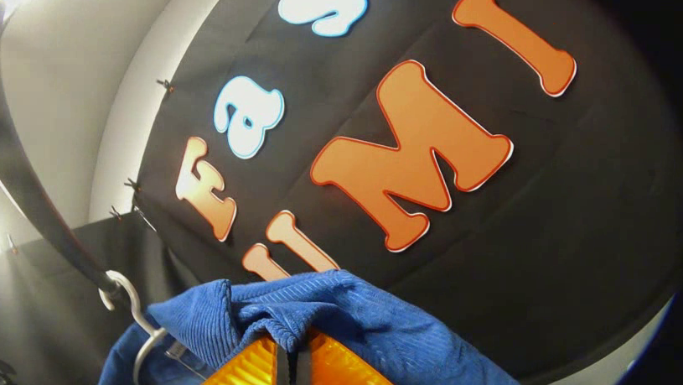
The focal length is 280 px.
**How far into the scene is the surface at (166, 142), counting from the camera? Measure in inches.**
32.2 inches

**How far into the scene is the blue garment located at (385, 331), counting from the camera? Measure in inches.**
6.4 inches

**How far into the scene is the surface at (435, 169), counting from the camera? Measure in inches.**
21.3 inches

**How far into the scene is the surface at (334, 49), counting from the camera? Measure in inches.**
22.0 inches

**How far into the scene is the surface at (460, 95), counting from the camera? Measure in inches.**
19.1 inches

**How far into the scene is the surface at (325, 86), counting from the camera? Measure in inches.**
23.2 inches

